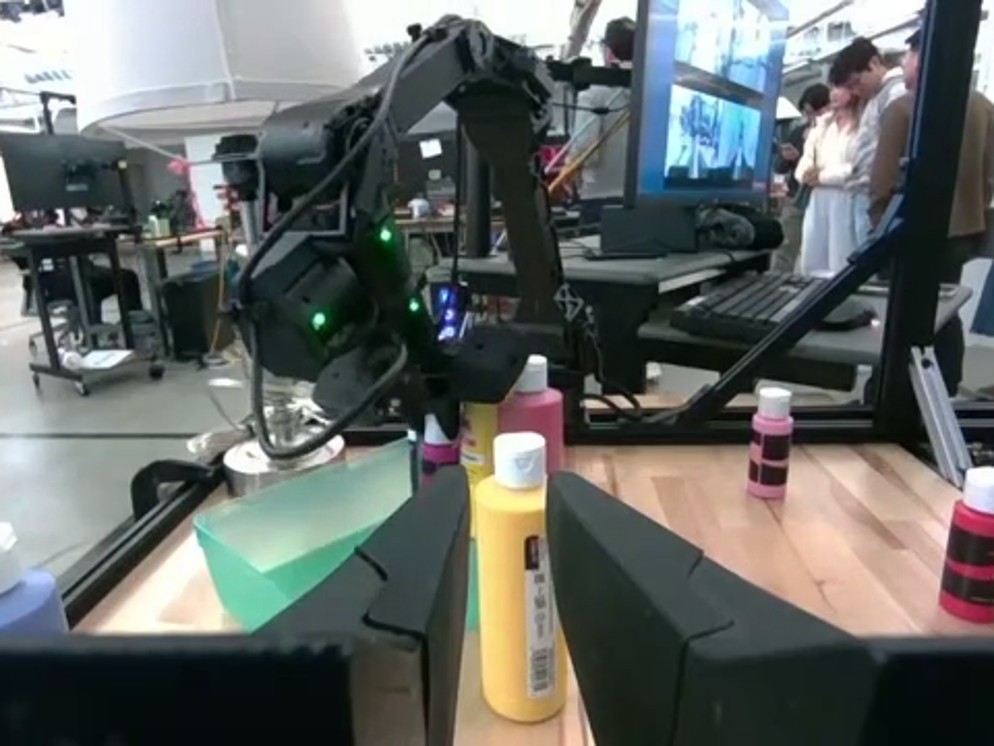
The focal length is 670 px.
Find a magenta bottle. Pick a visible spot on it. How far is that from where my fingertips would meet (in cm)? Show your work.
Where the fingertips would meet: pixel (509, 497), depth: about 11.0 cm
Magenta bottle: pixel (769, 446), depth: about 60.7 cm
Forward = object depth - fingertip depth = 60.7 - 11.0 = 49.7 cm
Right of the fingertips: about 28.3 cm
Down from the fingertips: about 4.2 cm
Distance = sqrt(forward^2 + right^2 + down^2) = sqrt(49.7^2 + 28.3^2 + 4.2^2) = 57.3 cm
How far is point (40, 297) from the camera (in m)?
3.568
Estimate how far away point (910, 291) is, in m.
0.675
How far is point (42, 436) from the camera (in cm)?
296.9
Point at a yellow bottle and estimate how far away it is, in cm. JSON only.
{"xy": [520, 643], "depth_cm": 36.3}
